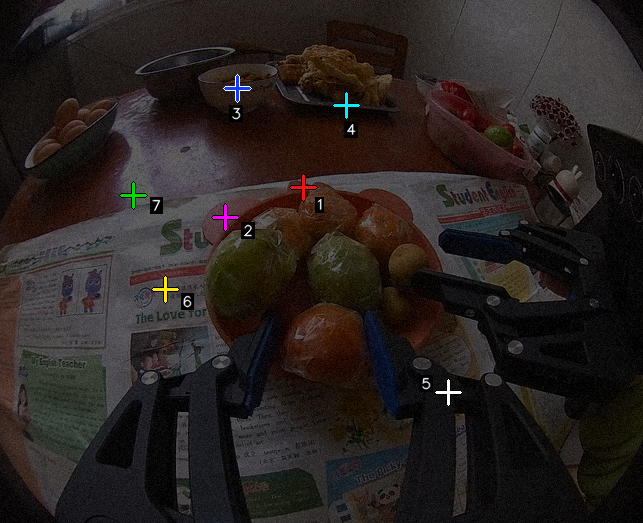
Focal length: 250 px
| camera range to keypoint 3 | 0.244 m |
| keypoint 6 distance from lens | 0.146 m |
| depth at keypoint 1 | 0.185 m |
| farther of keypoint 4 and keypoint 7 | Keypoint 4 |
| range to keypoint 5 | 0.060 m |
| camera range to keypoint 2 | 0.158 m |
